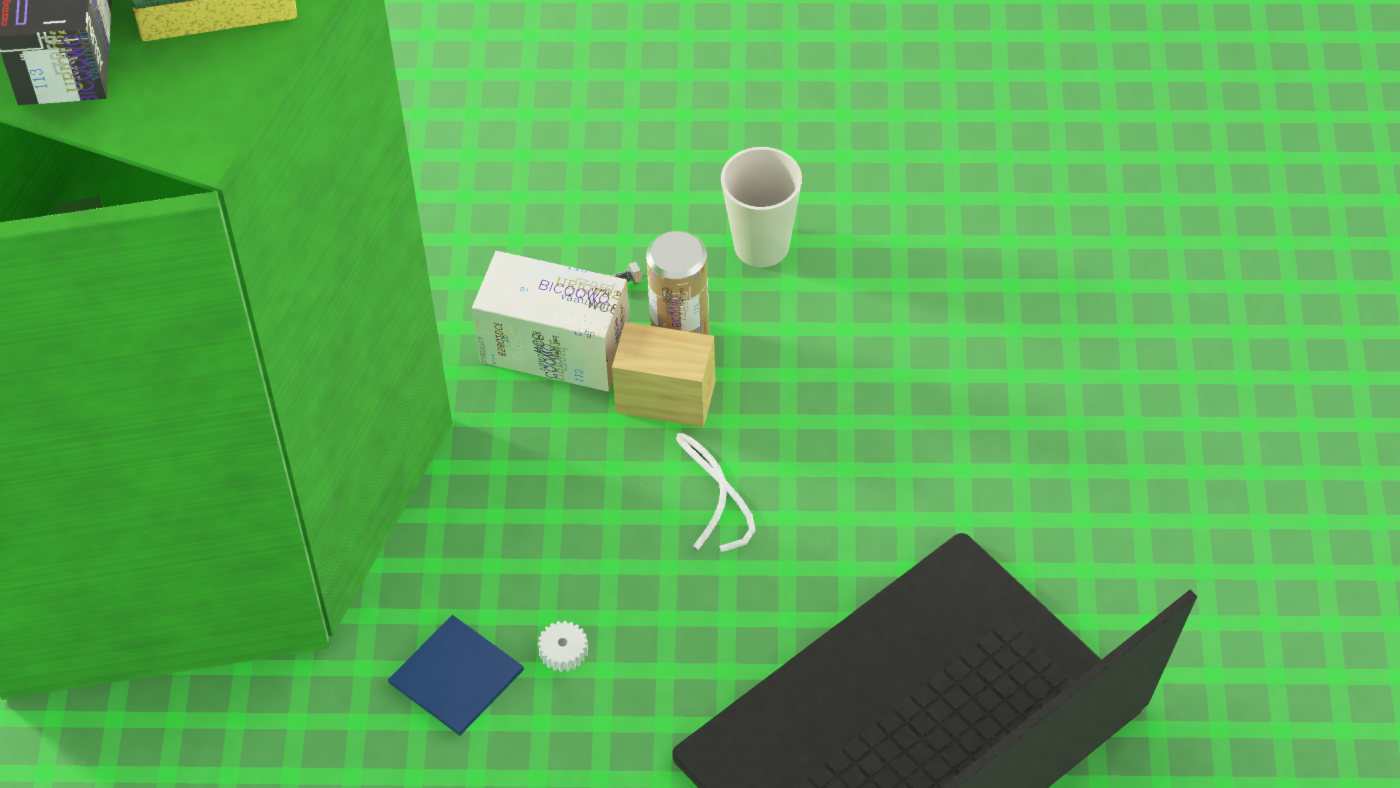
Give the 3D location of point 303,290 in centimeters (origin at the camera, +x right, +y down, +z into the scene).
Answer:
(-29.7, -7.7, 216.9)

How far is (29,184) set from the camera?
7.571ft

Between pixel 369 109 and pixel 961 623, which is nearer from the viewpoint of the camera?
pixel 369 109

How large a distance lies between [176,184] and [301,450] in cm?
26.4

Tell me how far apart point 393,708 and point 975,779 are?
53.4 cm

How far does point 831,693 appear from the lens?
2.413 m

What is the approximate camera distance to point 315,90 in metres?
2.074

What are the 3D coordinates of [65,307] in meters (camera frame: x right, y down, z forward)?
(-0.444, -0.061, 2.030)

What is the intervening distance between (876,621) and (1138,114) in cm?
62.9

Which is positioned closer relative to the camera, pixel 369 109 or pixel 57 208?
pixel 369 109

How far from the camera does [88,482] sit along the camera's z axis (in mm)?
2204

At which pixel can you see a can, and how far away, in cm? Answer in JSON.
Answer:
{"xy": [678, 282], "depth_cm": 252.2}

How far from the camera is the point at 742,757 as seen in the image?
93.73 inches

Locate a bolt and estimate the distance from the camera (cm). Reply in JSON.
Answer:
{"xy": [631, 273], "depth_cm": 266.8}

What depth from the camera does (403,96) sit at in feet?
9.239

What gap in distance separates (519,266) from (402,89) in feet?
1.060

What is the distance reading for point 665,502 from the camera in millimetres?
2540

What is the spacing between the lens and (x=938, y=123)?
2.782 metres

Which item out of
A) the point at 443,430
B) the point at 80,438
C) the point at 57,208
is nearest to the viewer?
the point at 80,438
